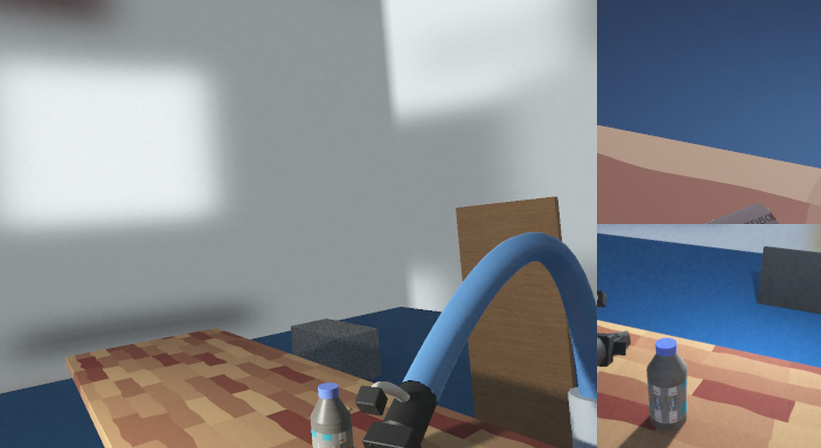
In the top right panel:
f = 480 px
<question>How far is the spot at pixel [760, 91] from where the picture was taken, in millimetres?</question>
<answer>2022 millimetres.</answer>
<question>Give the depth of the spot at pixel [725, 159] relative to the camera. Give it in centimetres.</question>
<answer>25.6 centimetres.</answer>
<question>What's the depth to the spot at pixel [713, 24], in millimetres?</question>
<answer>2642 millimetres.</answer>
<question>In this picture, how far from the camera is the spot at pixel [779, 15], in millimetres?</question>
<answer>2708 millimetres.</answer>
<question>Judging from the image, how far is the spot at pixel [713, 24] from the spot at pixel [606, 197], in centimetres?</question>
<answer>246.0 centimetres.</answer>
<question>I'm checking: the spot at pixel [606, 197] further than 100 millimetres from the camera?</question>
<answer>Yes.</answer>
